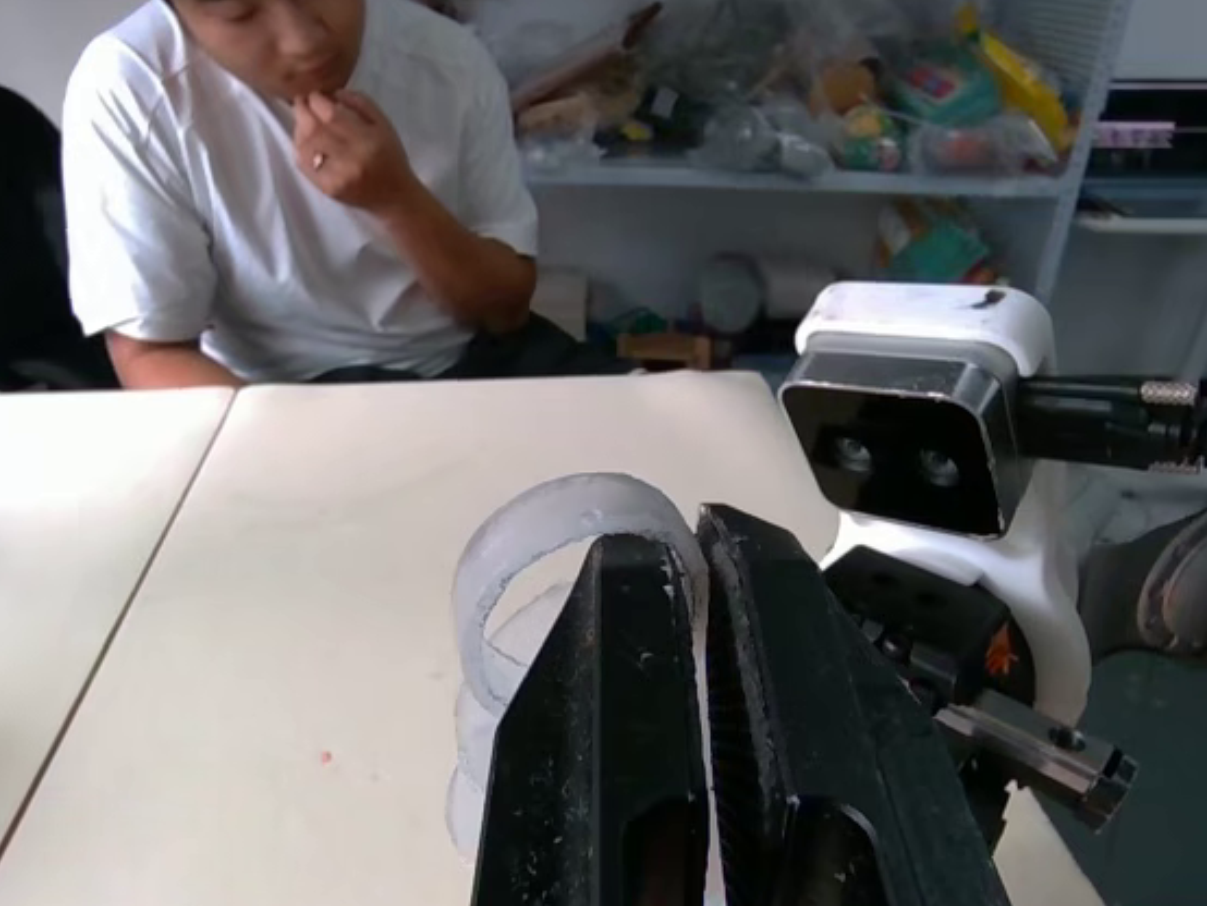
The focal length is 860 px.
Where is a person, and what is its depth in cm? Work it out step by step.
Location: (295, 168)
Edges: (63, 172), (520, 155)
Size in pixels = sqrt((520 - 63)^2 + (172 - 155)^2) = 457 px
Physical size: about 42.5 cm
Depth = focal length * physical size / size in pixels = 860 * 42.5 / 457 = 80.0 cm
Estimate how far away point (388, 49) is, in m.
0.807
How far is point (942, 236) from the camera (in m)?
1.474
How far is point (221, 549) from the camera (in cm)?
44.9
